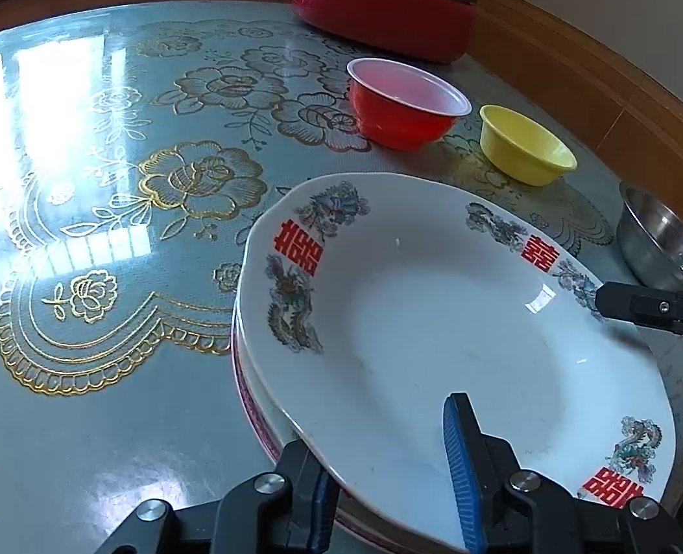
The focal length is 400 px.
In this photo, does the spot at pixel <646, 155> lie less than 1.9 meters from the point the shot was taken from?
Yes
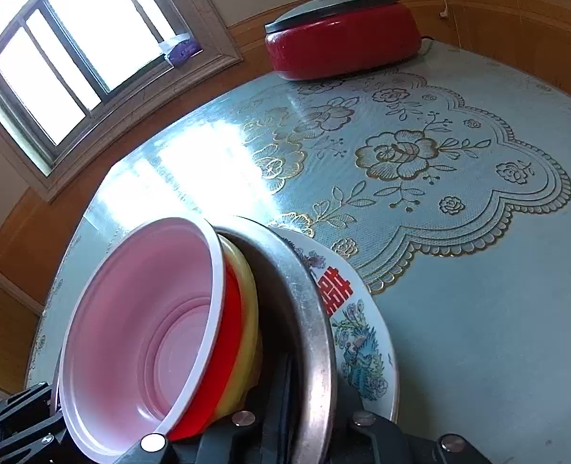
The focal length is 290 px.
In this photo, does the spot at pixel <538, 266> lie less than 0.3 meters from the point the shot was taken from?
Yes
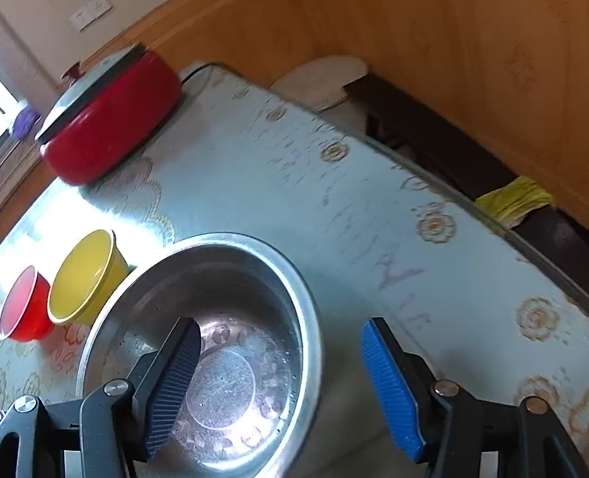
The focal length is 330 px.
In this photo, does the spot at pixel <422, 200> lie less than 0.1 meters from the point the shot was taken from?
No
